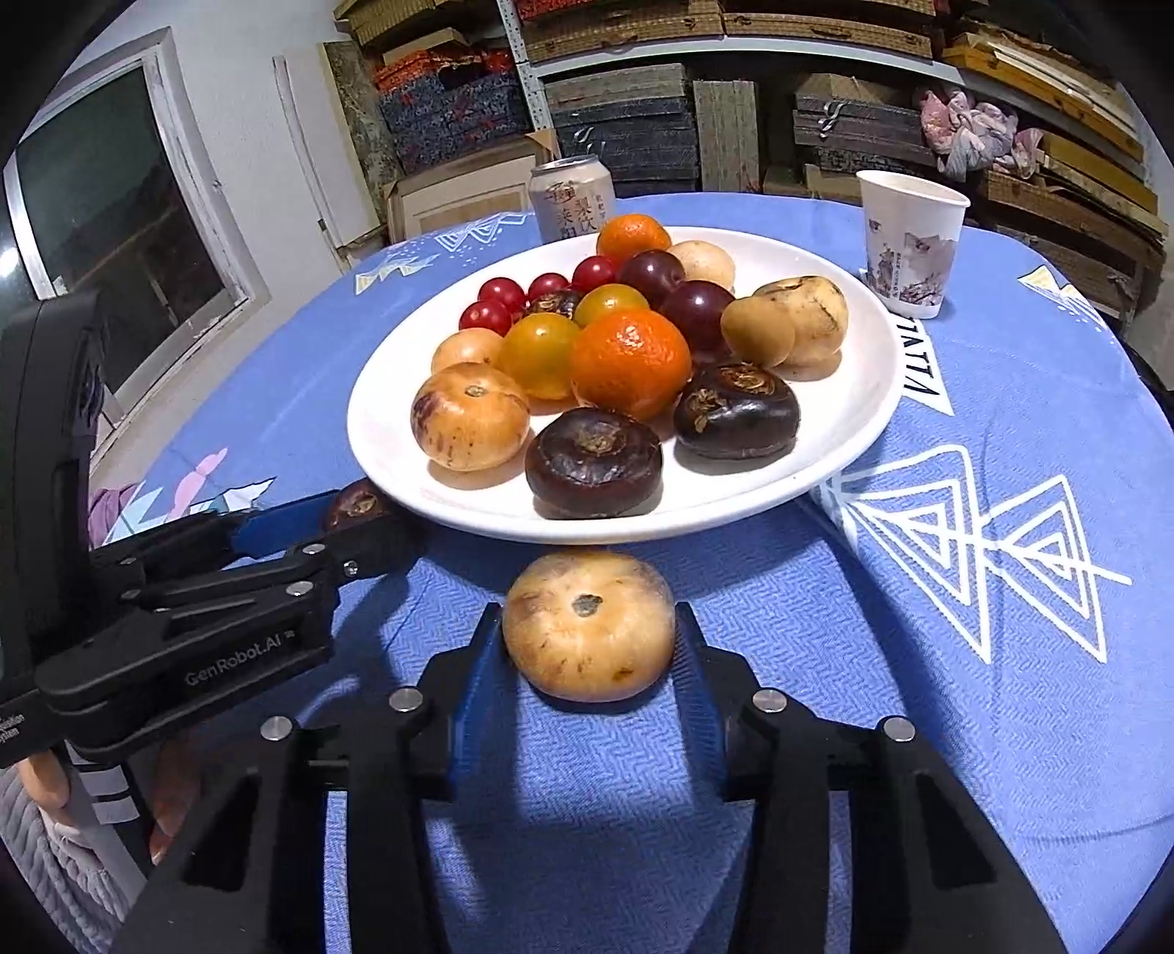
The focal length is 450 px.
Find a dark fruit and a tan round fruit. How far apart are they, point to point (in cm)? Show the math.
Dark fruit: at (596, 461), depth ≈ 13.4 cm
Tan round fruit: at (588, 624), depth ≈ 10.4 cm
Gap across the image ≈ 4.1 cm
Depth gap = 13.4 − 10.4 = 3.0 cm
Distance = √(gap across the image² + depth gap²) = √(4.1² + 3.0²) = 5.1 cm
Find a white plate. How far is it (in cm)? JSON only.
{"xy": [845, 409], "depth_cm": 14.8}
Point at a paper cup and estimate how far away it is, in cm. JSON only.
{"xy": [915, 216], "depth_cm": 16.0}
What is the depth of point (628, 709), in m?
0.12
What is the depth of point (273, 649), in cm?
8.0
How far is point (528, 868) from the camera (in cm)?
8.9
